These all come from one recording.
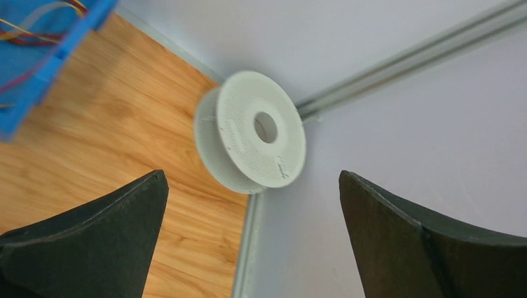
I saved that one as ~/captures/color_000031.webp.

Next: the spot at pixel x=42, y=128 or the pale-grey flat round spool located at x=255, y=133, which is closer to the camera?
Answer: the spot at pixel x=42, y=128
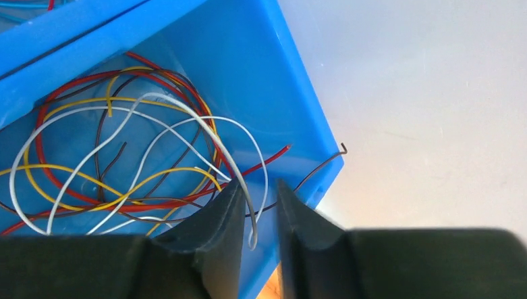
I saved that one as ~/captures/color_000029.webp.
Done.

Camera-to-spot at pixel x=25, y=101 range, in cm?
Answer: approximately 8.7 centimetres
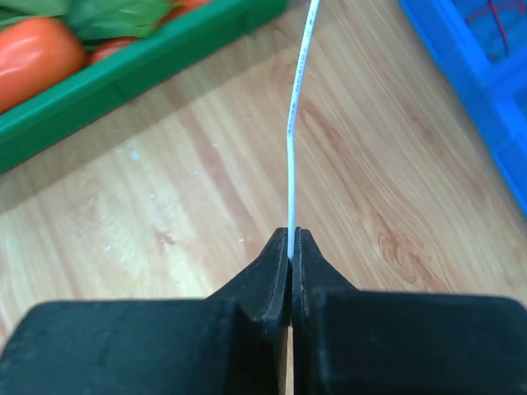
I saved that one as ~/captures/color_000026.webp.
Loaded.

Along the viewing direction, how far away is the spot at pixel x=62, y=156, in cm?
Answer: approximately 30.8 centimetres
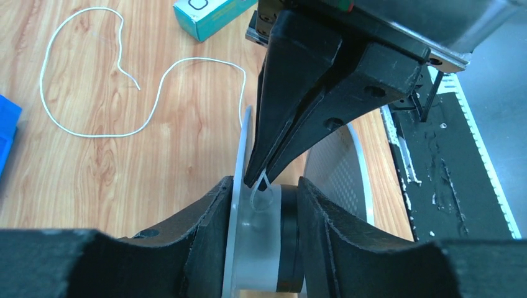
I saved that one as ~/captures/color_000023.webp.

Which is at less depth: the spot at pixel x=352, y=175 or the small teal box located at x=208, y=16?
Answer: the spot at pixel x=352, y=175
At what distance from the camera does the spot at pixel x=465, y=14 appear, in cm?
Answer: approximately 8.2 centimetres
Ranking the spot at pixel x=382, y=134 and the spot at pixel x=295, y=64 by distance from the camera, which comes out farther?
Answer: the spot at pixel x=382, y=134
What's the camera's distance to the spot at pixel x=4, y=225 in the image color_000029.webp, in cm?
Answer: approximately 16.7 centimetres
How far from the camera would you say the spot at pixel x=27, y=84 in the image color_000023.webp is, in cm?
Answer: approximately 36.0 centimetres
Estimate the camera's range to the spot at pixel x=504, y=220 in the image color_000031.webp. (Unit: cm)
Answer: approximately 31.2 centimetres
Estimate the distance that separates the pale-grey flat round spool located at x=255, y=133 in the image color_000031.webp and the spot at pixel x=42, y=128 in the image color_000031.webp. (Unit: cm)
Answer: approximately 28.2 centimetres
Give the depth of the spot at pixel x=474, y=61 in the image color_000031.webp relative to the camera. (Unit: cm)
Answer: approximately 40.5 centimetres
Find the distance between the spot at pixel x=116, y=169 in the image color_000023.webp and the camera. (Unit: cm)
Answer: approximately 32.6 centimetres
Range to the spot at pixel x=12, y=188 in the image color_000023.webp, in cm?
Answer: approximately 31.1 centimetres
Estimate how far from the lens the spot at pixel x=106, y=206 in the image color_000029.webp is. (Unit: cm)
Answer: approximately 19.4 centimetres
